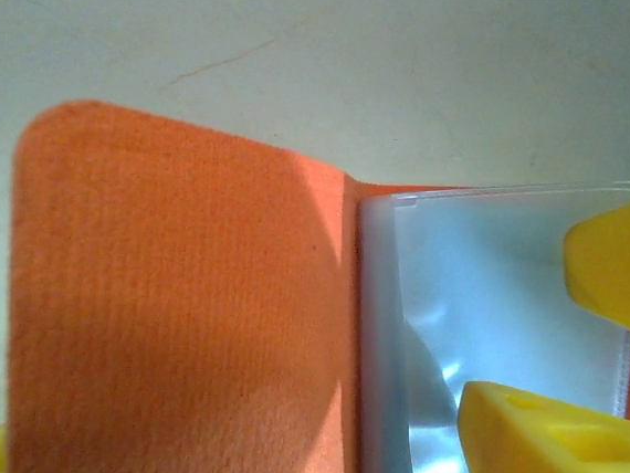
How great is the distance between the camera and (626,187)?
12.7 cm

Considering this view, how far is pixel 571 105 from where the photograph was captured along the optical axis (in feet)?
0.404

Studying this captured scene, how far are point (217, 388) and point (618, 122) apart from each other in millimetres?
133

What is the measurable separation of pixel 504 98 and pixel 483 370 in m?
0.071

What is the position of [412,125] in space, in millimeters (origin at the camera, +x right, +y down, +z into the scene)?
(24, -28, 110)

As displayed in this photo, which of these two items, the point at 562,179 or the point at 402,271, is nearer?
the point at 402,271

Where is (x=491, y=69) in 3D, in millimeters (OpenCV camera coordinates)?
(47, -44, 117)

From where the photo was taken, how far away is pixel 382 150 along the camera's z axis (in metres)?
0.108

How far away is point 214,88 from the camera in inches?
3.84

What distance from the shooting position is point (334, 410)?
0.082 m

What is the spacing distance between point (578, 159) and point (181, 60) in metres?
0.108

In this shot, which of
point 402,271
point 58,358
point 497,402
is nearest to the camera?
point 58,358

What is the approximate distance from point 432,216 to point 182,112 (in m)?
0.063

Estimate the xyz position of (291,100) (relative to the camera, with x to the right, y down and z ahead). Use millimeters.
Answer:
(-6, -32, 102)

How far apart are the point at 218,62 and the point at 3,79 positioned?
4.4cm

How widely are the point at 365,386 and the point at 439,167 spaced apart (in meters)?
0.057

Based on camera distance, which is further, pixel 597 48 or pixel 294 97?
pixel 597 48

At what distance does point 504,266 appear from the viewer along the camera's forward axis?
0.363 ft

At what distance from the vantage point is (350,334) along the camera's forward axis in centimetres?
9.0

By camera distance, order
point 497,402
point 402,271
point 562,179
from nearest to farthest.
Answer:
point 497,402 → point 402,271 → point 562,179

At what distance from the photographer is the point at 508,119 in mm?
117

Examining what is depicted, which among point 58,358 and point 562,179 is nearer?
point 58,358

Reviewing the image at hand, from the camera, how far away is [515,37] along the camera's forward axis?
11.9 centimetres
